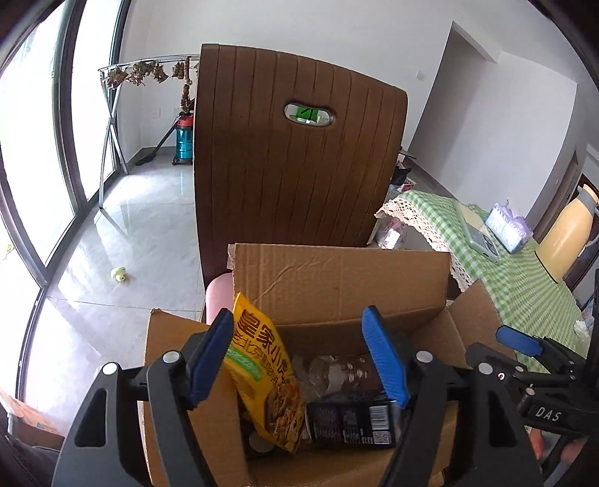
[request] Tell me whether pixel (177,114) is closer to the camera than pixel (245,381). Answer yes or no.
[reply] no
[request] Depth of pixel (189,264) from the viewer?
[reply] 42.8 inches
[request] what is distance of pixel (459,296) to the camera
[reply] 10.4 inches
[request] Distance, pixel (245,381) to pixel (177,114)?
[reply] 94.4 inches
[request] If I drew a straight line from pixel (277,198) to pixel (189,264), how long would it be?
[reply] 34.1 inches
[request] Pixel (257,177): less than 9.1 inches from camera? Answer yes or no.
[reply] no
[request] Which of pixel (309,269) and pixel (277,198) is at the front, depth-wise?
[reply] pixel (309,269)
